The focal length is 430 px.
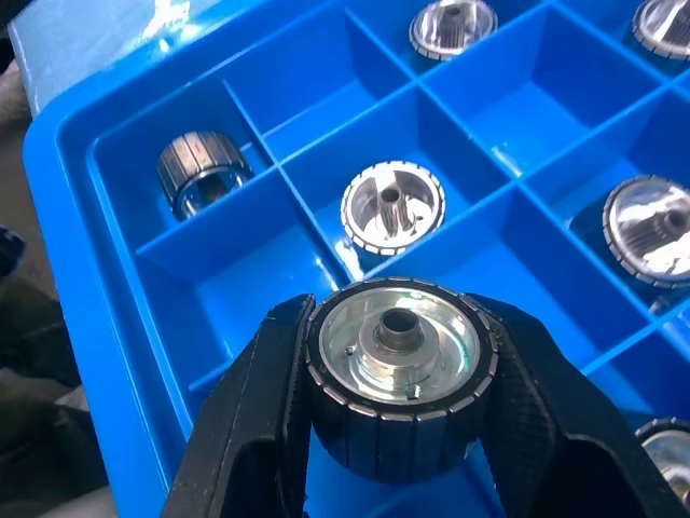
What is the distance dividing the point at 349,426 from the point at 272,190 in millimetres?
96

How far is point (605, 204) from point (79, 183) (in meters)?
0.173

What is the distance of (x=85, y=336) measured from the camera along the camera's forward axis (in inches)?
4.52

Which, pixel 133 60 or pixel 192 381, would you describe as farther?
pixel 133 60

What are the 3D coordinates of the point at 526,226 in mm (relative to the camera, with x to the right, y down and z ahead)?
(60, -10, 135)

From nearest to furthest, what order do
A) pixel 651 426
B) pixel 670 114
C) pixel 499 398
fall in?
pixel 499 398
pixel 651 426
pixel 670 114

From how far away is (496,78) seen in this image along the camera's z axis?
0.548 ft

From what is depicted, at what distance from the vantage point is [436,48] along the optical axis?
6.55 inches

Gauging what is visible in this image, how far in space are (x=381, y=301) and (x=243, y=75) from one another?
0.122m

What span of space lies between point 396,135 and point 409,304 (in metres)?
0.093

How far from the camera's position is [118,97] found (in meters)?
0.152

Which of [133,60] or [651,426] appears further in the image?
[133,60]

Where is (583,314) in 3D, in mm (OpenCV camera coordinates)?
(76, 18, 132)

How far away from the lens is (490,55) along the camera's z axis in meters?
0.156

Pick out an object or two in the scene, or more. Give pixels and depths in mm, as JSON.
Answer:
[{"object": "metal rollers", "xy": [395, 372], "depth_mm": 73}]

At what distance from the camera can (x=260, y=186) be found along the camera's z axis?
0.476ft

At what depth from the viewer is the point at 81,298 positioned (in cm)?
12.0

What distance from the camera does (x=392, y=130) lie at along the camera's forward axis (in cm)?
15.9
